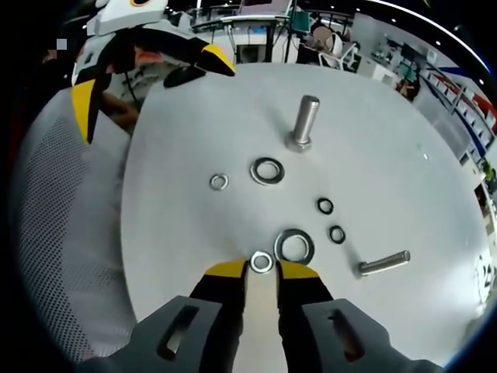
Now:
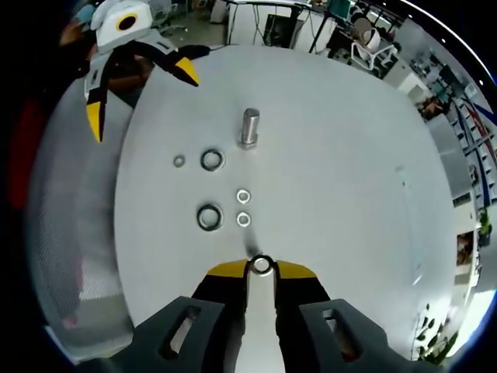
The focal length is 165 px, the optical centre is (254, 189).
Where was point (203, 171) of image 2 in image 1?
[261, 187]
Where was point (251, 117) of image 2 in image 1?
[312, 104]
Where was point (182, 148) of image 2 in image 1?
[218, 165]
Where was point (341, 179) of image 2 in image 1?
[391, 165]
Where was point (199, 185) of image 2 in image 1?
[262, 207]
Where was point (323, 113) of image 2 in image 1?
[344, 109]
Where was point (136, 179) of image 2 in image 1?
[153, 219]
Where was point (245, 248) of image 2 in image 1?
[351, 268]
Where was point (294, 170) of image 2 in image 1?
[356, 165]
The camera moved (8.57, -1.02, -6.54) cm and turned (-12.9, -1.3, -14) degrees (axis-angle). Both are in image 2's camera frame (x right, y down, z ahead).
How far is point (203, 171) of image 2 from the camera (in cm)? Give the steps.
In image 1: (261, 187)
Lens distortion: small
Without the rotation = (261, 187) rotated by (12.9, 1.3, 14) degrees = (270, 152)
Parallax in x = 270 − 203 = 67 px
Pixels from centre = 270 − 254 = 16 px
Depth = (focal length × move right − pixels from centre × move ahead) / parallax = (165 × 8.57 − 16 × (-6.54)) / 67 = (1414.05 − (-104.64)) / 67 = 1518.69 / 67 = 22.7 cm
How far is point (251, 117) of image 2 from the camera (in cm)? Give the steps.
In image 1: (312, 104)
Lens distortion: too large to triangulate
Depth by eye ≈ 18.1 cm
